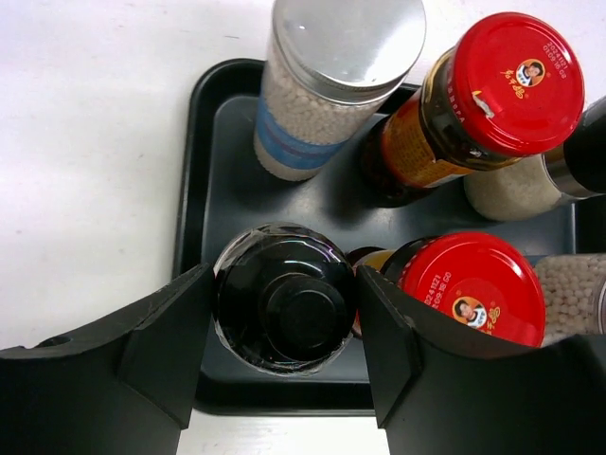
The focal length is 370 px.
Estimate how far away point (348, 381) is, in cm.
27.1
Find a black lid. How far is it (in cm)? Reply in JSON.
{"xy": [284, 308], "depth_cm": 11.5}
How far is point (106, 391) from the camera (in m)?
0.07
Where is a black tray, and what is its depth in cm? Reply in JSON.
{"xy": [204, 142], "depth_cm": 26.1}
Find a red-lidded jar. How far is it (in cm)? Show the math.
Location: (473, 284)
Opposite edges: (419, 250), (544, 313)
Apparent size = sqrt((544 - 419)^2 + (313 - 250)^2) = 140 px
Actual size: about 6.1 cm
Distance = focal length * actual size / apparent size = 370 * 6.1 / 140 = 16.1 cm
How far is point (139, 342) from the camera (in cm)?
8.0
